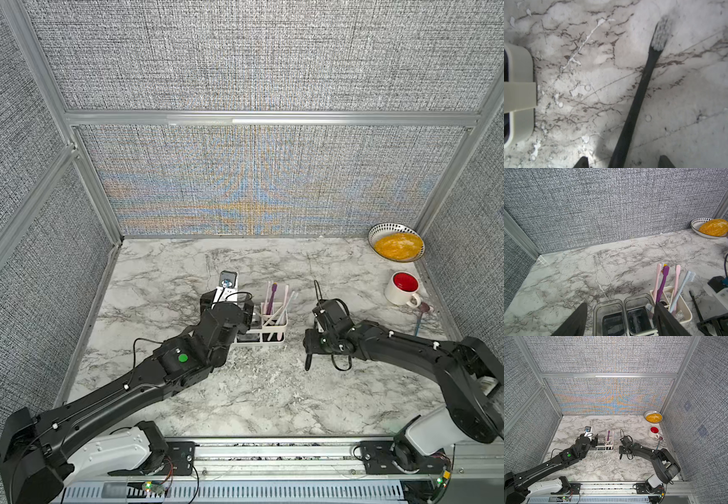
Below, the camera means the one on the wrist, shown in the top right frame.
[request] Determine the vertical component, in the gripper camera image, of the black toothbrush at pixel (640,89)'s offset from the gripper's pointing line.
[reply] 4.8 cm up.
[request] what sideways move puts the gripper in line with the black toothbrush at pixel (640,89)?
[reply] 1.1 cm right.
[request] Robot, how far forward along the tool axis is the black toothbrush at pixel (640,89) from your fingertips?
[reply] 2.3 cm.
